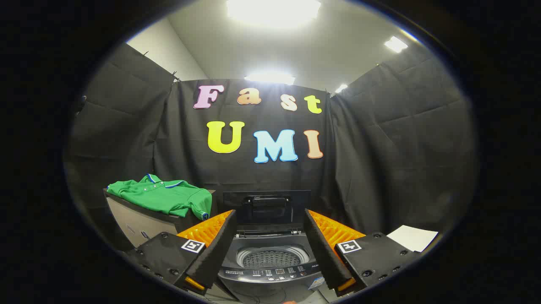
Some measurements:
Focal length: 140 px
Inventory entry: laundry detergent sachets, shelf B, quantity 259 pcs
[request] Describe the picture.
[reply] A fisheye view shows two orange gripper fingers in front of an open top-loading washing machine, with a green shirt to the left and colourful letters spelling "Fast UMI" on a black curtain.
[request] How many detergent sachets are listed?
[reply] 259 pcs
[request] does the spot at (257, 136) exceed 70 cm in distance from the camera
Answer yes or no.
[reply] Yes.
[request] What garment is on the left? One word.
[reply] Shirt
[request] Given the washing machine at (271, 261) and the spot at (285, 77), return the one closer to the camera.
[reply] washing machine at (271, 261)
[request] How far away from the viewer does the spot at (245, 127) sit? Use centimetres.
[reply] 113.1
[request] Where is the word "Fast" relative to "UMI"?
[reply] above it
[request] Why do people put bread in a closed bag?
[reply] It keeps the bread from drying out and going stale quickly.
